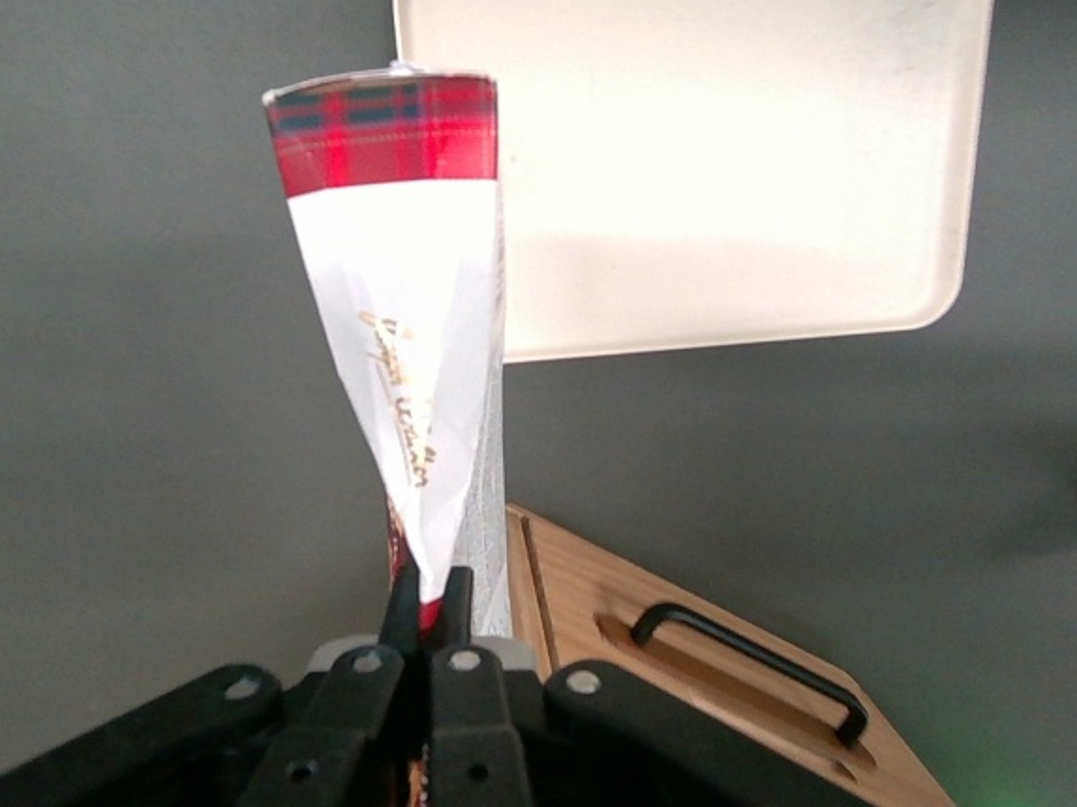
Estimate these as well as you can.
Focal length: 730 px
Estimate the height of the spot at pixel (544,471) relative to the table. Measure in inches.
0.0 inches
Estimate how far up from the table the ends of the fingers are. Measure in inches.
13.9 inches
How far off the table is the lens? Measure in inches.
19.6 inches
